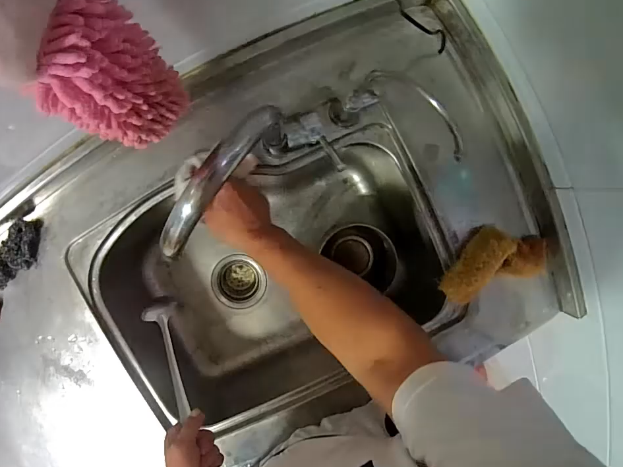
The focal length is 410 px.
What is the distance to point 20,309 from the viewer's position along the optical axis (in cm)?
55.0

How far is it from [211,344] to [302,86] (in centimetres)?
52.5

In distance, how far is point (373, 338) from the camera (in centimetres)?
36.0

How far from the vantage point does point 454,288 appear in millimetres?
594

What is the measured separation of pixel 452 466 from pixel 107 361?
553mm

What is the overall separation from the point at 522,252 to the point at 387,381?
1.232 feet

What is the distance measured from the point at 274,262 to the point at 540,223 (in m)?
0.48

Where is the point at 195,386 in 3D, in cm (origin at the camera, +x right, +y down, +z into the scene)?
(-23.7, 31.5, 77.3)

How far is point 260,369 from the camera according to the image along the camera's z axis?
2.594ft

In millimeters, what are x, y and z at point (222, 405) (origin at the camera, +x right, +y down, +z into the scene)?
(-182, 357, 778)

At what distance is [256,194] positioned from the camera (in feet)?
1.78

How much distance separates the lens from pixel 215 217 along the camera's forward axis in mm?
503

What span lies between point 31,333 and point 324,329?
0.51m

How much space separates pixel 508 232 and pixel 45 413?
863mm

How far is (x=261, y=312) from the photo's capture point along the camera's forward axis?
0.80m

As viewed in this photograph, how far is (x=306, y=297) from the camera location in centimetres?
41.9

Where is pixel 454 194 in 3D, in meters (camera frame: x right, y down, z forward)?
(0.221, -0.066, 0.602)

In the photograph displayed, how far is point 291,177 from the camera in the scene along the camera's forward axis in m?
0.78
